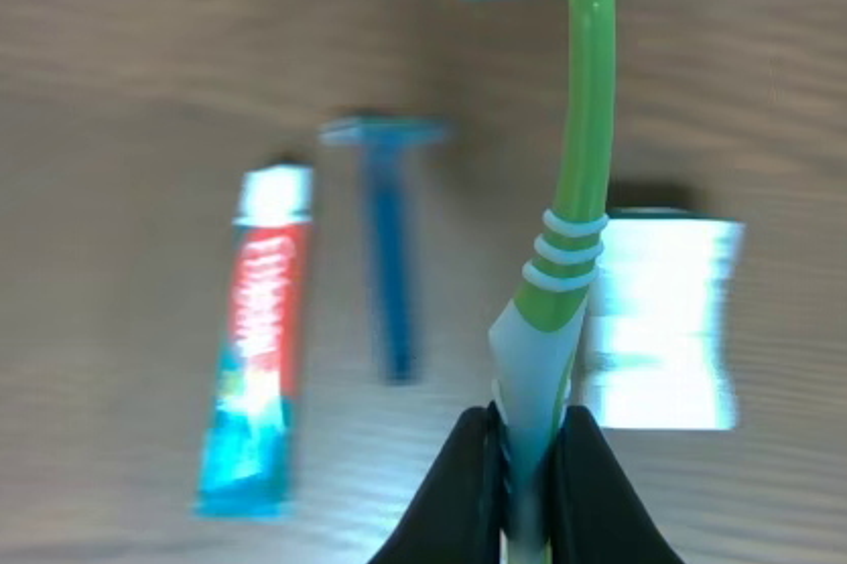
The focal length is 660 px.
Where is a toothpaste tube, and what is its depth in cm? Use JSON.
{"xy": [244, 455], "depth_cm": 27.7}
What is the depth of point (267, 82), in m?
0.294
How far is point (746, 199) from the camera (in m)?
0.306
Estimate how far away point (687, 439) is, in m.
0.295
